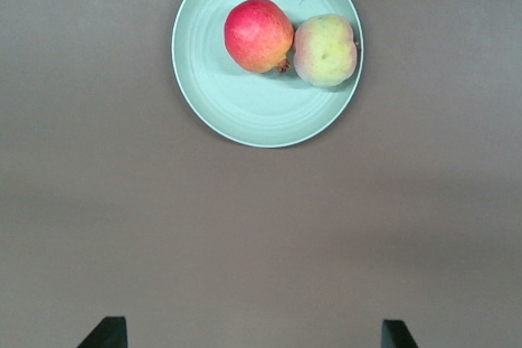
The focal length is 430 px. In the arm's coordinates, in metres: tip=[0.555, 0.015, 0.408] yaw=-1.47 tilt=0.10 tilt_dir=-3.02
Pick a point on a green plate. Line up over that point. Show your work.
Green plate: at (273, 109)
Going straight down, the gripper lands at: (274, 151)
Offset right in the image ~ 0.000 m
Offset up in the image ~ 0.055 m
Image right, in the arm's axes = (cos(yaw), sin(yaw)) = (cos(-1.47), sin(-1.47)) = (0.101, -0.995)
Image up, in the arm's axes = (-sin(yaw), cos(yaw)) = (0.995, 0.101)
Move = offset right * image right + offset up * image up = 0.000 * (0.101, -0.995) + 0.055 * (0.995, 0.101) = (0.055, 0.006) m
Goal = tip + move = (0.555, 0.015) + (0.055, 0.006) = (0.610, 0.021) m
Length of the move = sqrt(0.055**2 + 0.006**2) = 0.055 m
Lined up already (within 0.02 m)? 0.055 >= 0.02, so no
